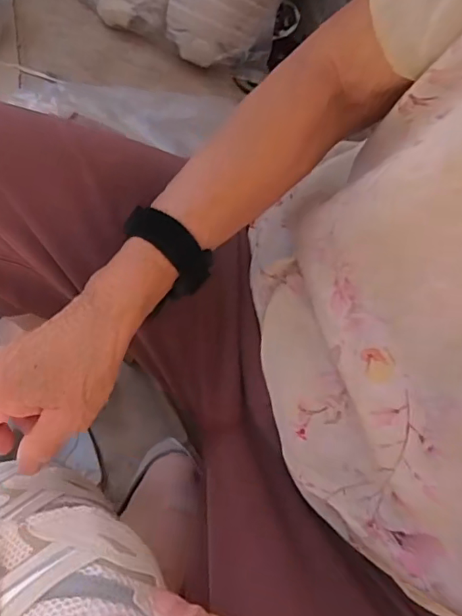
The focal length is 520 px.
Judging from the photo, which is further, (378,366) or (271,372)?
(271,372)

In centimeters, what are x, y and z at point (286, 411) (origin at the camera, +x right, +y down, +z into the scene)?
(3.1, 6.8, 37.1)

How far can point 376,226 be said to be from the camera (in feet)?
0.96

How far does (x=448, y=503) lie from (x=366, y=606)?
0.13 m

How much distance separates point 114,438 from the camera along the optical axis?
72.9 cm

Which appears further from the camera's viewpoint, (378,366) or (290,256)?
(290,256)

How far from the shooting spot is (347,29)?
29.9 centimetres

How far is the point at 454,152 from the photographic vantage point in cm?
25.3

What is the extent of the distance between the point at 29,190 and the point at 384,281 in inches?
9.19

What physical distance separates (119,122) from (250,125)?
0.64 meters

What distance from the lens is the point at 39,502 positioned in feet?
1.13

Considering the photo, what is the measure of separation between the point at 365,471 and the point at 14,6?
1011 millimetres

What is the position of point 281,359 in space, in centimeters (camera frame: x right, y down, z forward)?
(2.8, 3.4, 37.9)

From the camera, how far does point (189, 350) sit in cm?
40.3

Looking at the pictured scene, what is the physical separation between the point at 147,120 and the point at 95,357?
675mm

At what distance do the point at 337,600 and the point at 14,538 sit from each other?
0.22 meters

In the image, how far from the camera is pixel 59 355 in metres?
0.28

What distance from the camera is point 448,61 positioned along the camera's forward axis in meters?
0.26

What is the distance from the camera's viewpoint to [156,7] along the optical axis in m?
0.93

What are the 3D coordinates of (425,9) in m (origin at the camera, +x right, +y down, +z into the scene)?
(0.084, -0.138, 0.250)
